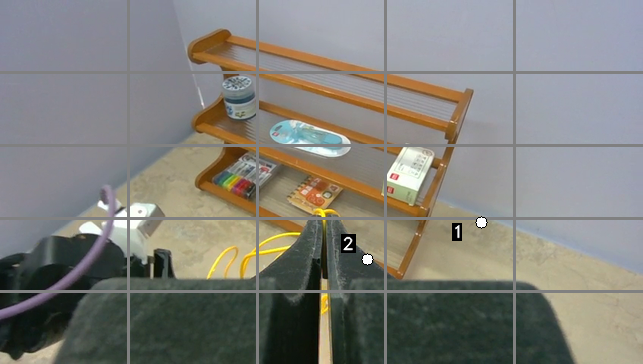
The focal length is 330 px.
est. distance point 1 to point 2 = 27.0 inches
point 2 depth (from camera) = 3.6 inches
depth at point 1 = 27.4 inches
